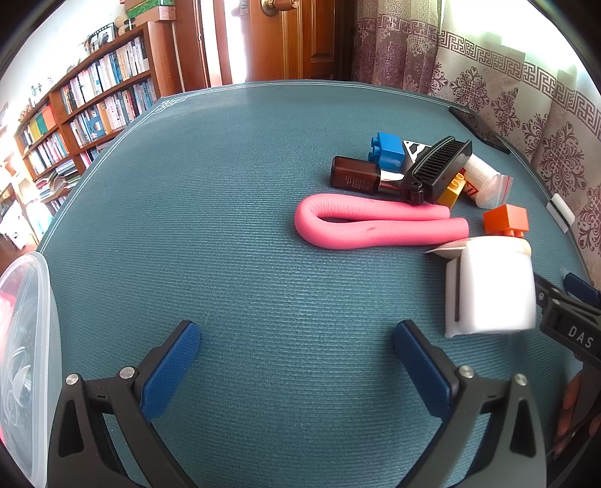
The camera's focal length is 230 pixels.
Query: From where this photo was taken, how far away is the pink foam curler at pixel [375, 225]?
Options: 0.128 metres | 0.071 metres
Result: 0.128 metres
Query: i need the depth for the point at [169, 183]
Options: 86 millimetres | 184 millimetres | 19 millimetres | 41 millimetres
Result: 184 millimetres
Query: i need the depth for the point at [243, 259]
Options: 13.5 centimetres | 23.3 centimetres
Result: 13.5 centimetres
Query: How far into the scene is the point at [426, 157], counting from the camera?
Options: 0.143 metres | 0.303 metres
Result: 0.143 metres
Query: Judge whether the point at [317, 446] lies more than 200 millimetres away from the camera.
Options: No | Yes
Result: No
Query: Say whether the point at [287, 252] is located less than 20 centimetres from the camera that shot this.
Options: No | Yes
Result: Yes
